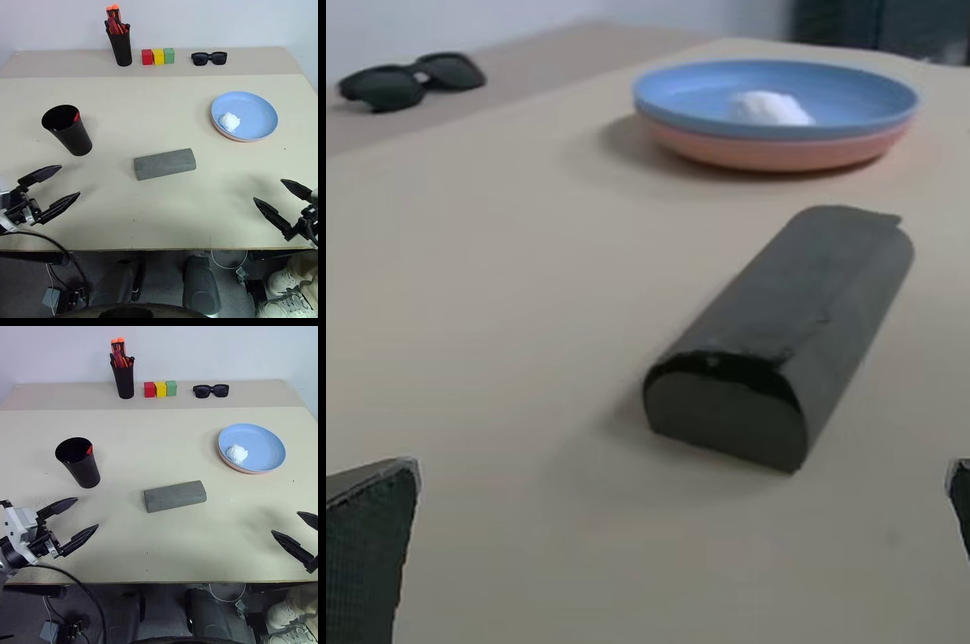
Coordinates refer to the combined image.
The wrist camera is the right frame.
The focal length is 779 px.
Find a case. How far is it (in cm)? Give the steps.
Position in the image: (779, 338)
Opposite edges: (720, 291), (855, 369)
Size in the image = sqrt((855 - 720)^2 + (369 - 291)^2) = 156 px
Real size ≈ 5.7 cm
Distance from the camera = focal length * real size / size in the image = 779 * 5.7 / 156 = 28.5 cm
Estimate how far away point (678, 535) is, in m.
0.233
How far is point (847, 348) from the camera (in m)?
0.280
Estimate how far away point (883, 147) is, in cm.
48.2
